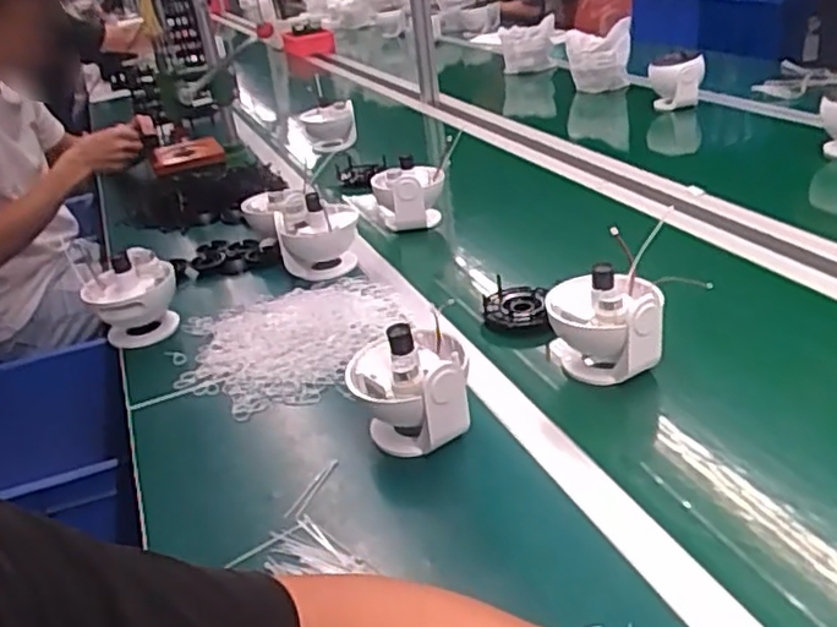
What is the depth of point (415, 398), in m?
0.685
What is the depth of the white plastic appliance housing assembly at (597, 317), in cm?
83.2
